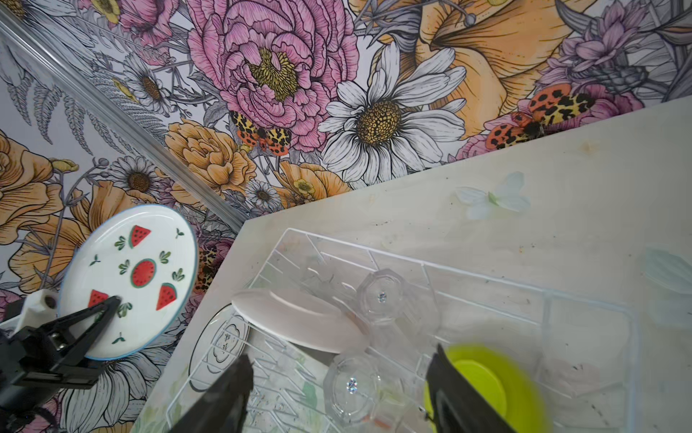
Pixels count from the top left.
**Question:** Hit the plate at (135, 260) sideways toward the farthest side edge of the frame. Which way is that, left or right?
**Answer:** right

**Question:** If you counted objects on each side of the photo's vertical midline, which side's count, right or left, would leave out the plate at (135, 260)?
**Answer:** right

